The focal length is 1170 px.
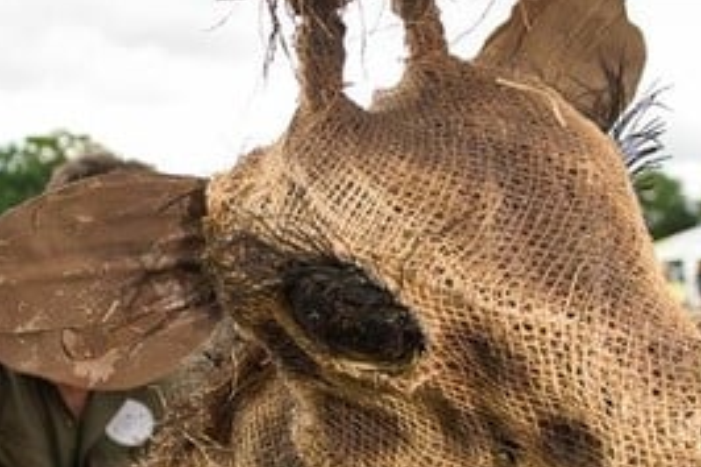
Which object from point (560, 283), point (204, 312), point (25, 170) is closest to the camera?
point (560, 283)

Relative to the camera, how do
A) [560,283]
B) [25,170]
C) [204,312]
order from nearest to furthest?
1. [560,283]
2. [204,312]
3. [25,170]

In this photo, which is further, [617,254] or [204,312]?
[204,312]

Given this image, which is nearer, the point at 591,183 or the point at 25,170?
the point at 591,183

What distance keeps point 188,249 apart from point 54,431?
93cm

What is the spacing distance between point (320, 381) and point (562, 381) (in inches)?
12.4

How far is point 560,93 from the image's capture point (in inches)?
60.3

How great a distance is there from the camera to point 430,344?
1204 millimetres

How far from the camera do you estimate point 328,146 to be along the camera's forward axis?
132 cm

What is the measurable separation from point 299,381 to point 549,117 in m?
0.41

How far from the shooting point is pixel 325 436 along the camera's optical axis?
53.7 inches

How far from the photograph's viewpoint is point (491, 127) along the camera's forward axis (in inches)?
50.5

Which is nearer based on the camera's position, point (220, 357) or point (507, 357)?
point (507, 357)

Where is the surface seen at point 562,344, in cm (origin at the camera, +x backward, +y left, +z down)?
(-113, -20, 11)

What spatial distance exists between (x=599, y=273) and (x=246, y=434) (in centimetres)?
55

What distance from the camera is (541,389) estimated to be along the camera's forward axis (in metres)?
1.15

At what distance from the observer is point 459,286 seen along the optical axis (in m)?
1.18

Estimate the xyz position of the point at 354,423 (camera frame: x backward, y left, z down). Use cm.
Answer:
(-134, 0, 22)

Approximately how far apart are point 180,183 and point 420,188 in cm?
41

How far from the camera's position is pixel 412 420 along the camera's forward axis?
1.28 metres

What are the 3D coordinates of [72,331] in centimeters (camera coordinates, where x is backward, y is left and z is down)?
(-155, 37, 13)

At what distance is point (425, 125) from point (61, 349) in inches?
23.5

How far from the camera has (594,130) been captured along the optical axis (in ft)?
4.39
